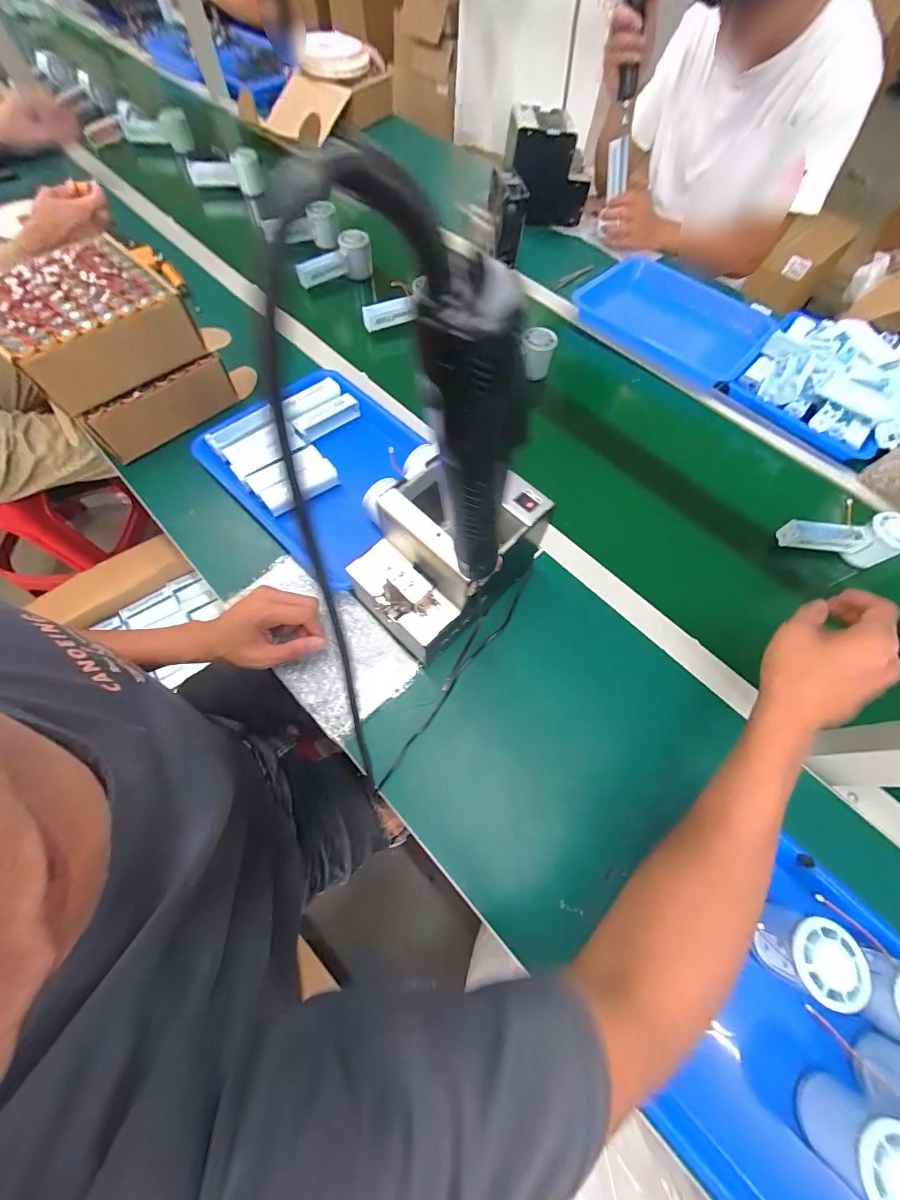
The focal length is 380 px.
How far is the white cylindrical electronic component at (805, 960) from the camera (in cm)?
32.7
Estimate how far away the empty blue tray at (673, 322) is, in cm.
76.7
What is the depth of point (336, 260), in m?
0.737
